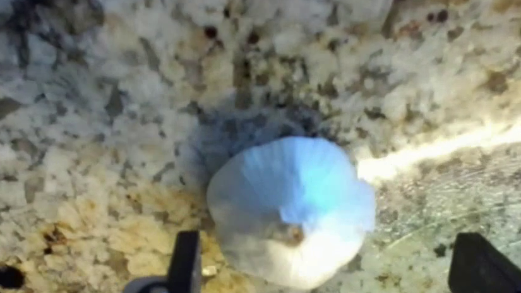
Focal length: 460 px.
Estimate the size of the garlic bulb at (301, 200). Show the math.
True size ≈ 5.9 cm
Edge pixels: (227, 260), (350, 162)
Apparent size = √((350 − 227)² + (260 − 162)²) = 157 px
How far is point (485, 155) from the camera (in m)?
0.19
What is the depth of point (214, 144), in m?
0.18
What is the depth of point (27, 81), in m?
0.16
